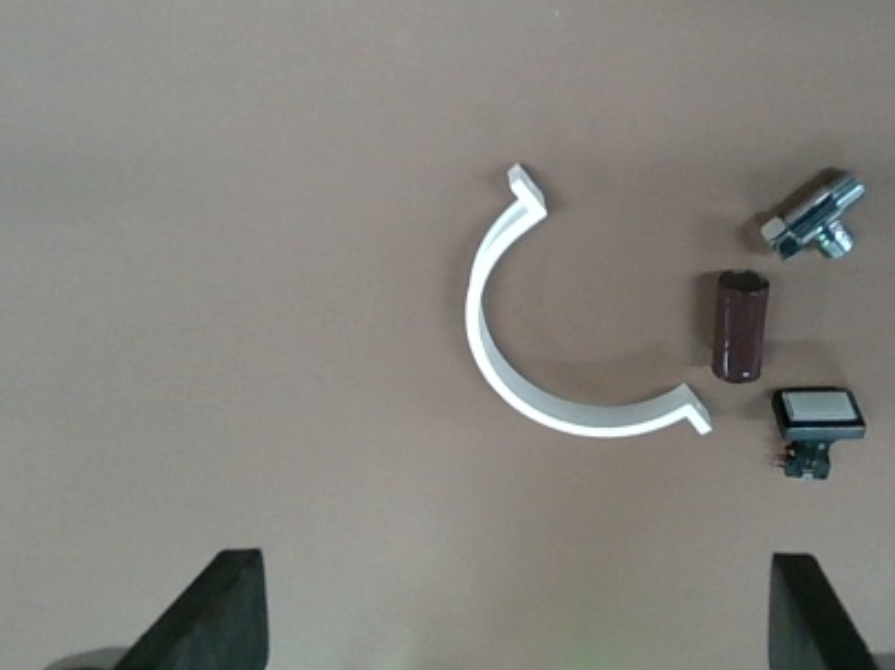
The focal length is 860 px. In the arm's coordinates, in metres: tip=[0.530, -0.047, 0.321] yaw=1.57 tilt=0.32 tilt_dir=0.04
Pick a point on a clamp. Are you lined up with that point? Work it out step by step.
Clamp: at (503, 371)
Where the gripper would land: (540, 153)
Error right in the image ≈ -0.026 m
Error up in the image ≈ -0.130 m
Image right, in the arm's axes = (cos(yaw), sin(yaw)) = (cos(1.57), sin(1.57)) = (0.001, 1.000)
Image up, in the arm's axes = (-sin(yaw), cos(yaw)) = (-1.000, 0.001)
Move = error right · image right + error up · image up = -0.026 · (0.001, 1.000) + (-0.130) · (-1.000, 0.001) = (0.130, -0.026) m
Target = tip + move = (0.530, -0.047) + (0.130, -0.026) = (0.660, -0.073) m
Length of the move = √(0.130² + (-0.026)²) = 0.133 m
Lined up (within 0.02 m)? 0.133 ≥ 0.02, so no
